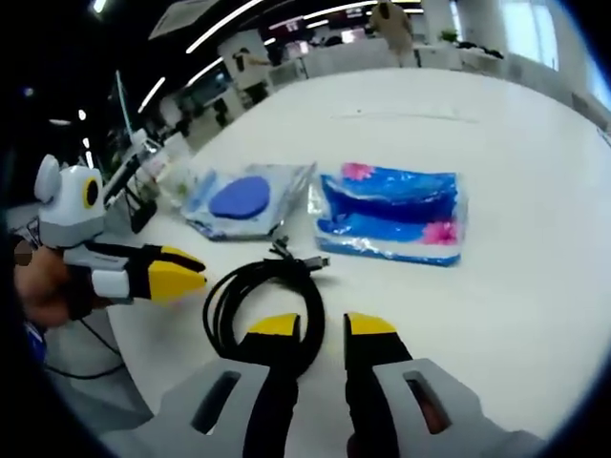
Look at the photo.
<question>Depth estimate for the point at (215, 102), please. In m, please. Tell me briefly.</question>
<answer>The point at (215, 102) lies at roughly 3.325 m from the camera.</answer>
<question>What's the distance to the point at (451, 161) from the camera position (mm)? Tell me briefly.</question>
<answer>The estimated depth of the point at (451, 161) from the camera is 197 mm.</answer>
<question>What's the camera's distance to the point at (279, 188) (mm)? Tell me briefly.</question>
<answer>In this image, the depth of the point at (279, 188) is roughly 239 mm.</answer>
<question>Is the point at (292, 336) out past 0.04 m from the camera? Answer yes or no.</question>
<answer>Yes.</answer>
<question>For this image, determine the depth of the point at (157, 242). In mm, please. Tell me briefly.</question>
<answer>The depth of the point at (157, 242) is 287 mm.</answer>
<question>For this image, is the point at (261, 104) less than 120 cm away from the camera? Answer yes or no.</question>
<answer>Yes.</answer>
